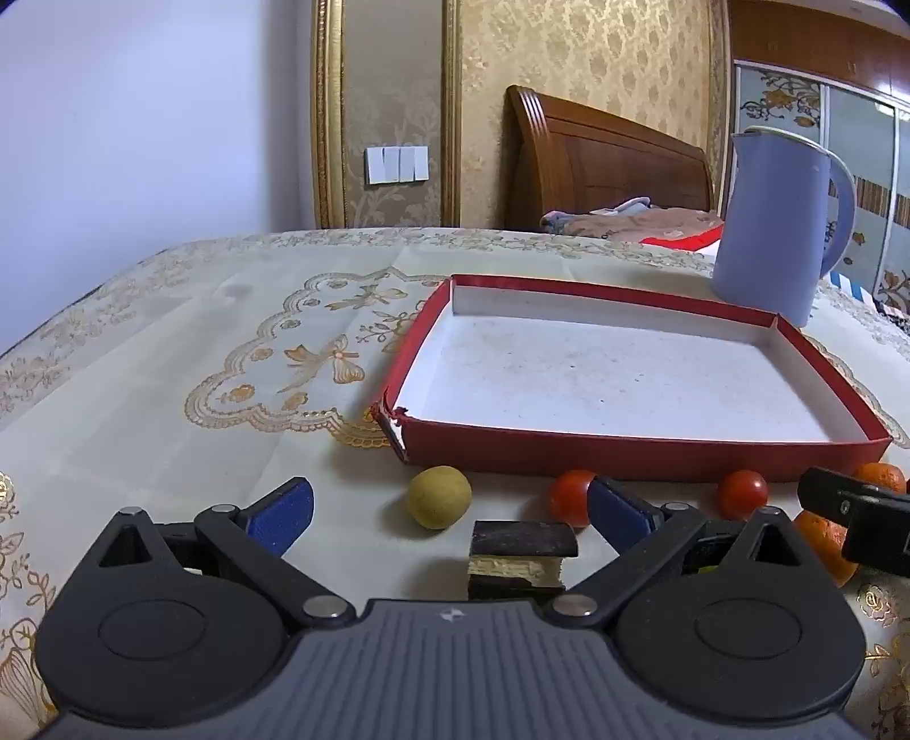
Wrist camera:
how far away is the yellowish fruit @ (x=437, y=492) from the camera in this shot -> 6.6 in
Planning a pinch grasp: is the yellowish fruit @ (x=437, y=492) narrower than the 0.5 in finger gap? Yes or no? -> No
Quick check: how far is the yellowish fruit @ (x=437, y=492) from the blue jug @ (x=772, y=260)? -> 18.7 in
